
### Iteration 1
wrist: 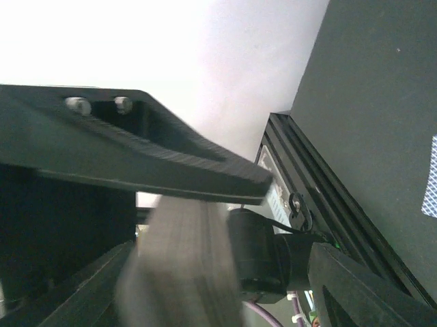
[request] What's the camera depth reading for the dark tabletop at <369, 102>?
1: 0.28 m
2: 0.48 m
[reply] 1
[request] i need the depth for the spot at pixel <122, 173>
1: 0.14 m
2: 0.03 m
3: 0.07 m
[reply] 3

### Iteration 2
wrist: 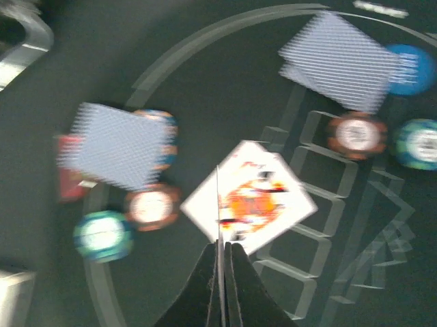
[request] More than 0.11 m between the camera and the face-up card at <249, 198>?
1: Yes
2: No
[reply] 1
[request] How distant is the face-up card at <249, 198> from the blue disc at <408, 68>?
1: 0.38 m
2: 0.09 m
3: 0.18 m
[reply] 3
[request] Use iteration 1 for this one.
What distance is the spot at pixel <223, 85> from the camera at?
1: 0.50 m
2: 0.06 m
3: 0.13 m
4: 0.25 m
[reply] 1
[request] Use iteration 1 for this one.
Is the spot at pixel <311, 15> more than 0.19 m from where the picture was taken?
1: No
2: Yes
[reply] 2
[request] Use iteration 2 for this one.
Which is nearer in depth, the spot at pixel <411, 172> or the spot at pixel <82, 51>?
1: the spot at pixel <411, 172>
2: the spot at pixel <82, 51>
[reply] 1
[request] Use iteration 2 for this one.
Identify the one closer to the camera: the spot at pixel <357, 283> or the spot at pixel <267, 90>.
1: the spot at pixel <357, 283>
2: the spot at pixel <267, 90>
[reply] 1
